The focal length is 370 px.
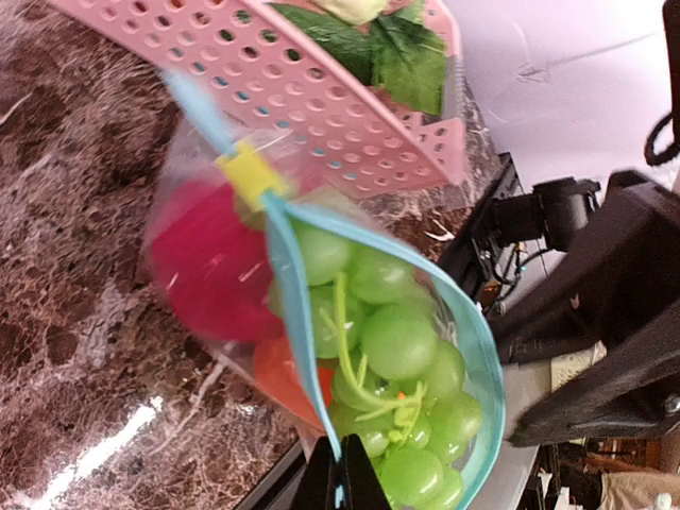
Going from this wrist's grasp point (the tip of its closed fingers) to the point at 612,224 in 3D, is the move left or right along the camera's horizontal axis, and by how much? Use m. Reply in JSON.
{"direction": "right", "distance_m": 0.090}

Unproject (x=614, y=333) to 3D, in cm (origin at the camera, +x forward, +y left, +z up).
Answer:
(11.8, -11.9, -3.2)

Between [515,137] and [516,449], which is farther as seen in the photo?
[515,137]

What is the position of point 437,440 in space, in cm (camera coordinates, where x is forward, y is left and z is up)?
(9.8, -3.2, -5.6)

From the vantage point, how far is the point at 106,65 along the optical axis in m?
0.151

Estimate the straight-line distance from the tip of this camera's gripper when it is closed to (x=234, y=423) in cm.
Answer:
11.0

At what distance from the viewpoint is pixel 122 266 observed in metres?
0.153

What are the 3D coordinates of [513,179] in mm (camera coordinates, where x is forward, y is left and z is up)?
(592, -330, 139)

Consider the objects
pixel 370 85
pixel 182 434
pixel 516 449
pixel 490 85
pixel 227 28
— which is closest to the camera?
pixel 227 28

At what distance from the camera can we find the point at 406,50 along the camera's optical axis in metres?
0.254

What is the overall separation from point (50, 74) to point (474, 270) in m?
0.427

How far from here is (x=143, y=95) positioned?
167 millimetres

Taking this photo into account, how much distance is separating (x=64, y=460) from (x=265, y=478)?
0.114 m

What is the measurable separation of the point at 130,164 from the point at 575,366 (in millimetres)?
693

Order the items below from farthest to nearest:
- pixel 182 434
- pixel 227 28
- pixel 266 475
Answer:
1. pixel 266 475
2. pixel 182 434
3. pixel 227 28

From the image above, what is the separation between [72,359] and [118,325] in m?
0.028

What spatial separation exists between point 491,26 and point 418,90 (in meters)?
0.403

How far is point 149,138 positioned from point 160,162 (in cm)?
1.4

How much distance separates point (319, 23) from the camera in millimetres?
214

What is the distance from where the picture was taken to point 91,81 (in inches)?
5.73

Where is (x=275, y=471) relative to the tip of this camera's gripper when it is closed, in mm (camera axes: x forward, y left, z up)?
(99, 36, -75)

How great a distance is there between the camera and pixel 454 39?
273 millimetres

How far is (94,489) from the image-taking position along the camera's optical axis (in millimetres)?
121

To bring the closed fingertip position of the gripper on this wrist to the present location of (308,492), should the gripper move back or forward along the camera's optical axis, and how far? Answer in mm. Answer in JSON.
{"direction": "back", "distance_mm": 28}

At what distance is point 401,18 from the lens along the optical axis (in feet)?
0.801

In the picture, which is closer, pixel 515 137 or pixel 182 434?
pixel 182 434

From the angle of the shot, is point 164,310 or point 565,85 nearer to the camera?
point 164,310
